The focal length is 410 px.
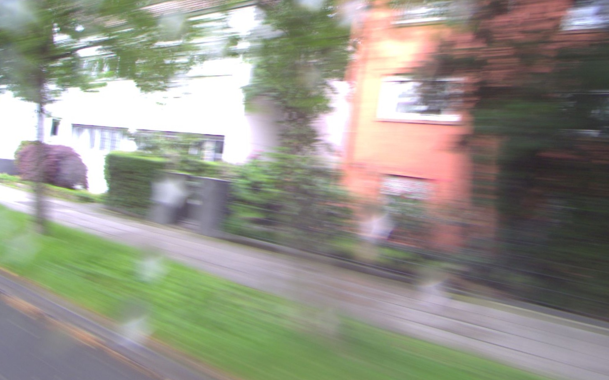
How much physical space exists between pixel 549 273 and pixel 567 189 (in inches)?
61.1

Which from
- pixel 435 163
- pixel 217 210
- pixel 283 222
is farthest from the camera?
pixel 435 163

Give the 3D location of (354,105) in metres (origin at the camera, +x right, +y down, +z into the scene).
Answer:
(1.57, -2.60, 13.10)

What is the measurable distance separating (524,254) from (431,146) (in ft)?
19.8

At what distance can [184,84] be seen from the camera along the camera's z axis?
7433mm

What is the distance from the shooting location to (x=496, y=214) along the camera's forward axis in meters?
6.94

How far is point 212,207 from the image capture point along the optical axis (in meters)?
9.63

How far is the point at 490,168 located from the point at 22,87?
975cm

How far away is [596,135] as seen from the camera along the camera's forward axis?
6.01 m

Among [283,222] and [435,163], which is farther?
[435,163]

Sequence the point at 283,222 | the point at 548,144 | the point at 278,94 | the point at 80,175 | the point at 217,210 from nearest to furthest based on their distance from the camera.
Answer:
the point at 278,94
the point at 548,144
the point at 283,222
the point at 217,210
the point at 80,175

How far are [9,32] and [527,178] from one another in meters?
9.71

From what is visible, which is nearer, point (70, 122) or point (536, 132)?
point (536, 132)

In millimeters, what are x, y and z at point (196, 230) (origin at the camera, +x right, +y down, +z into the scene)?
(-2605, 931, 9856)

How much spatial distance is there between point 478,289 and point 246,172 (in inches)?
337

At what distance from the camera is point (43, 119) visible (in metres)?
6.73

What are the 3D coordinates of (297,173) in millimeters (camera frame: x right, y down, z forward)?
(-67, -142, 3732)

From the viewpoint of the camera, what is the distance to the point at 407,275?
7721 mm

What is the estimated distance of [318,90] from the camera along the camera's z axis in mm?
5537

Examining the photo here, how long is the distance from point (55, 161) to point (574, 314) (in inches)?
700

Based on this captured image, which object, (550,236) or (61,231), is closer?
(550,236)

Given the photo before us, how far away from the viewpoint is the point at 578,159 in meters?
5.83

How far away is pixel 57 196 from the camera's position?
14.5m
